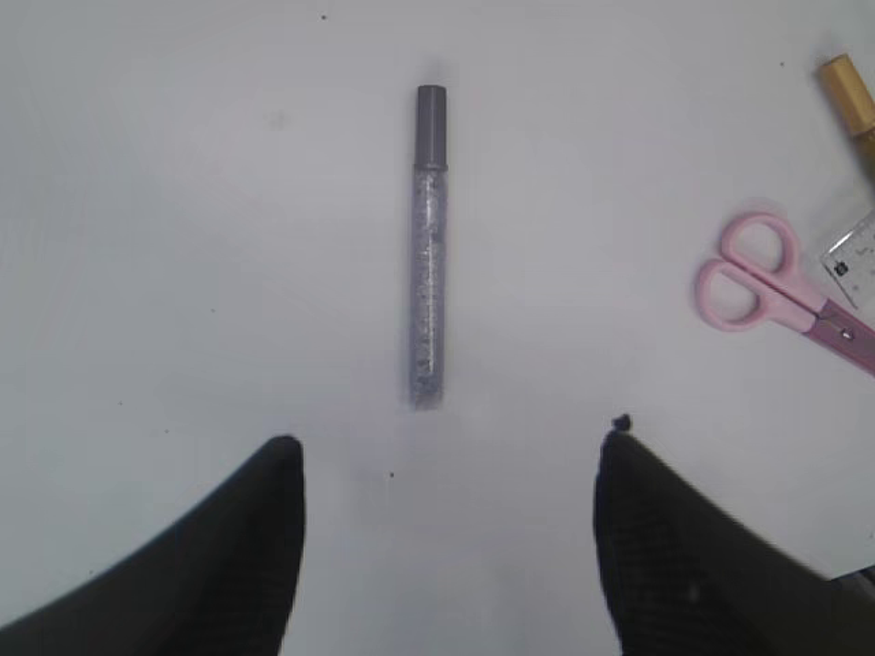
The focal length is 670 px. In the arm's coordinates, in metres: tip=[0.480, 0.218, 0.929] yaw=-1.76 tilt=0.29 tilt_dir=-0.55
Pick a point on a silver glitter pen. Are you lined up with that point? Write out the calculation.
Silver glitter pen: at (429, 164)
Going straight down, the gripper lands at: (406, 354)
Offset right in the picture ~ 0.009 m
Offset up in the picture ~ 0.076 m
Picture right, in the arm's axes = (cos(yaw), sin(yaw)) = (cos(-1.76), sin(-1.76)) = (-0.188, -0.982)
Picture up, in the arm's axes = (-sin(yaw), cos(yaw)) = (0.982, -0.188)
Move = offset right * picture right + offset up * picture up = 0.009 * (-0.188, -0.982) + 0.076 * (0.982, -0.188) = (0.073, -0.023) m
Goal = tip + move = (0.480, 0.218) + (0.073, -0.023) = (0.553, 0.195) m
Distance to move = sqrt(0.073**2 + (-0.023)**2) = 0.077 m
Lined up (within 0.02 m)? 0.077 >= 0.02, so no
